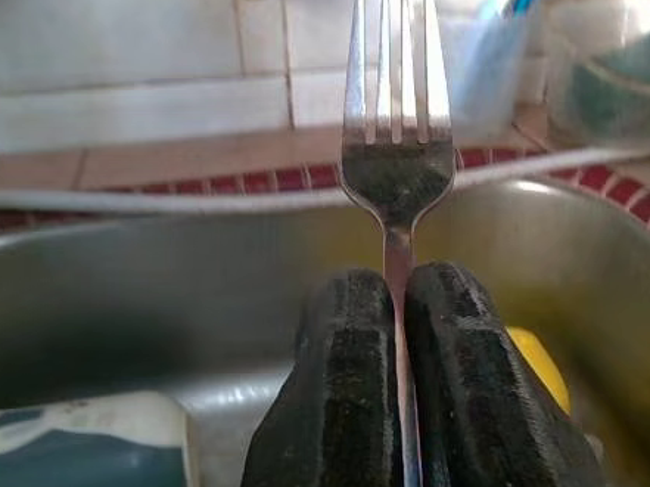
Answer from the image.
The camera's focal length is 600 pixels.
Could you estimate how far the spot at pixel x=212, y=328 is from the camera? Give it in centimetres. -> ~37.1 centimetres.
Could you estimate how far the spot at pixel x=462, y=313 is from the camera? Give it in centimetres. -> ~7.9 centimetres.
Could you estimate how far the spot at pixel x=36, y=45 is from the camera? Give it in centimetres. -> ~35.2 centimetres.
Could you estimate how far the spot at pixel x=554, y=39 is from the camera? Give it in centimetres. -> ~33.1 centimetres.
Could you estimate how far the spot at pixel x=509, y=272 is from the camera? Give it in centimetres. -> ~37.9 centimetres.
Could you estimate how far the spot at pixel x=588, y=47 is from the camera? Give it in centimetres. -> ~32.0 centimetres.
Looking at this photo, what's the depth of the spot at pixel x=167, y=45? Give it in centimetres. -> ~36.7 centimetres.
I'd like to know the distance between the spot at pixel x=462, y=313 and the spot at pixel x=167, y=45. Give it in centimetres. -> ~33.6 centimetres.
